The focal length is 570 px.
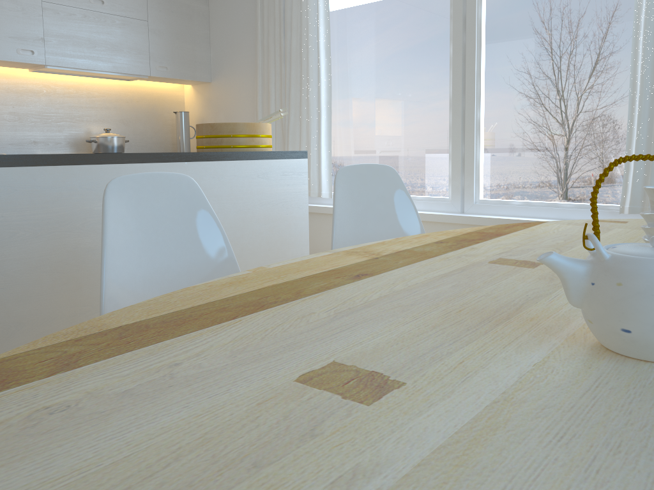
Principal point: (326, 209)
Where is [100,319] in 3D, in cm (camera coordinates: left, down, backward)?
(30, 15, -75)

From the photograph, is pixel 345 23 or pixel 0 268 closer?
pixel 0 268

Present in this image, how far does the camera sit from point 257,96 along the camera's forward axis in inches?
174

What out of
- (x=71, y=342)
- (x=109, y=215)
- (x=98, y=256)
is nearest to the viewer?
(x=71, y=342)

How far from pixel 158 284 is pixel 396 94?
2.77 meters

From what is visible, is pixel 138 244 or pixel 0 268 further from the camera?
pixel 0 268

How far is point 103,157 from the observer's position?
2.03 metres

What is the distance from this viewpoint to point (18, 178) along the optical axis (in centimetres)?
181

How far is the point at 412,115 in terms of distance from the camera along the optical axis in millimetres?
3745

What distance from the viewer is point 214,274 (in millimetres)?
1475

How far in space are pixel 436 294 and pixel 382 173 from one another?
3.83 feet

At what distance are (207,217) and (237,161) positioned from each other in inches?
41.6

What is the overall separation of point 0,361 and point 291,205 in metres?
2.21

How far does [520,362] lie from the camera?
0.58 meters

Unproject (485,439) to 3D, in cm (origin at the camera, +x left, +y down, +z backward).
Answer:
(-12, 17, -43)

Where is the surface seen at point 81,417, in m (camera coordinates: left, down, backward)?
(0.21, 0.17, -0.47)

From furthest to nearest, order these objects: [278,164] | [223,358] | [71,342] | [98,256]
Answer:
[278,164], [98,256], [71,342], [223,358]

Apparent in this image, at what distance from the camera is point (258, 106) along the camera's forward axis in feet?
14.5

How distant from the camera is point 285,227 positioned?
2.78 metres

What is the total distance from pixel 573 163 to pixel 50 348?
302 centimetres

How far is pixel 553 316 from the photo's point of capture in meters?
0.74

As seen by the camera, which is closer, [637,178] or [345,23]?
[637,178]

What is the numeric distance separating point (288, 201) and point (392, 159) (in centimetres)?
130
